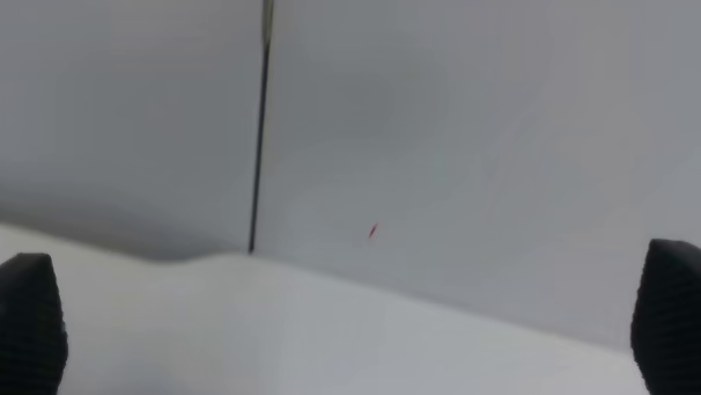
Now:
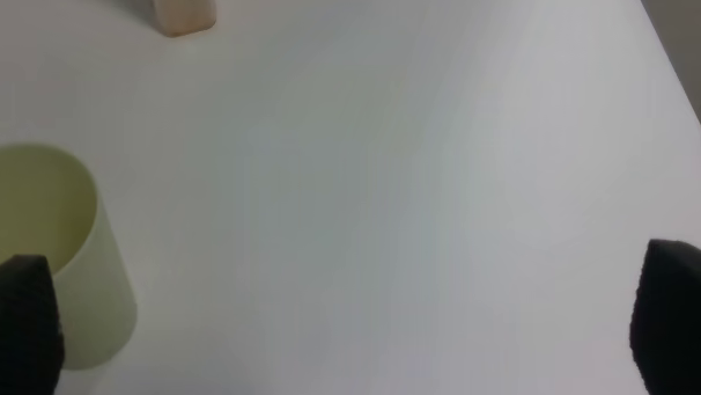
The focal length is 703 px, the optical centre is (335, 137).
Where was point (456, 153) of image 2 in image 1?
out of view
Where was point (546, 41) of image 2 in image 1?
out of view
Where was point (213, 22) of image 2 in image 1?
out of view
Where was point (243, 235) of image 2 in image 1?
out of view
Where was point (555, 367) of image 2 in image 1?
out of view
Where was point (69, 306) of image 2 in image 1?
out of view
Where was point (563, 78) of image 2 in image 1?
out of view
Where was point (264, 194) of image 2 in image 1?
out of view
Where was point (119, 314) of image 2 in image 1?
out of view
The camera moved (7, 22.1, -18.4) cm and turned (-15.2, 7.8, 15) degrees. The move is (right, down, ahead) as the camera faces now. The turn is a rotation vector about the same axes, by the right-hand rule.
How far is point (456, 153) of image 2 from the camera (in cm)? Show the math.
Match in image 1: out of view, so can't triangulate
Depth by eye ≈ 44.4 cm
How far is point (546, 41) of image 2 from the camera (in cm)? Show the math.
Match in image 1: out of view, so can't triangulate
Depth by eye ≈ 50.3 cm
